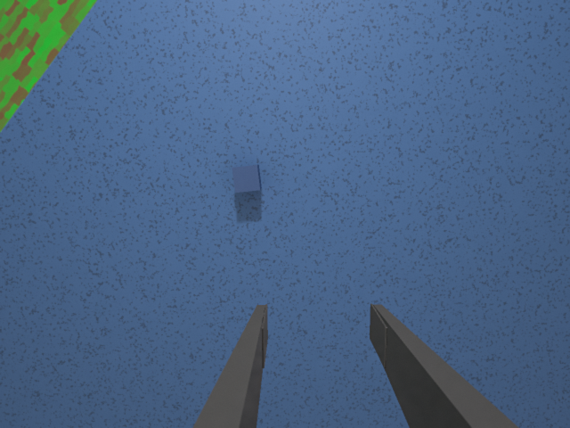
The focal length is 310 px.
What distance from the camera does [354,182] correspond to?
328 millimetres

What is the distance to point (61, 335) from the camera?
0.352m

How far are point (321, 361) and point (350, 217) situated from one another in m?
0.174

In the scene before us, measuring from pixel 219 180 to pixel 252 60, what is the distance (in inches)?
4.87

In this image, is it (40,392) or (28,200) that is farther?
(40,392)

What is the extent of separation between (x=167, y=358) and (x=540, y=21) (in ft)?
1.733

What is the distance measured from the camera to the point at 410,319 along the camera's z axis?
35.5cm

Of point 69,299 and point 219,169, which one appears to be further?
point 69,299

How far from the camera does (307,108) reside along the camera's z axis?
1.032ft

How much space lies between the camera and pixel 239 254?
0.339 meters

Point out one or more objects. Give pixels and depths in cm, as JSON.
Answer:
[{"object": "block", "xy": [247, 178], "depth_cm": 30.1}]

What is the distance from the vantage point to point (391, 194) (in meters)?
0.331

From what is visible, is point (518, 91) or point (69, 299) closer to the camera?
point (518, 91)

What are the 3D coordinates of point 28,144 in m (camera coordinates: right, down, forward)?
(-0.262, -0.071, 0.316)

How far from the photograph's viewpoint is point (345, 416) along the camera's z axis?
1.231ft

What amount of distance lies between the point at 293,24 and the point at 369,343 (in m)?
0.351

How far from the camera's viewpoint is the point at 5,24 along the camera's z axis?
106.8 cm

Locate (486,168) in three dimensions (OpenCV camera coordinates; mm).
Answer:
(213, -49, 328)
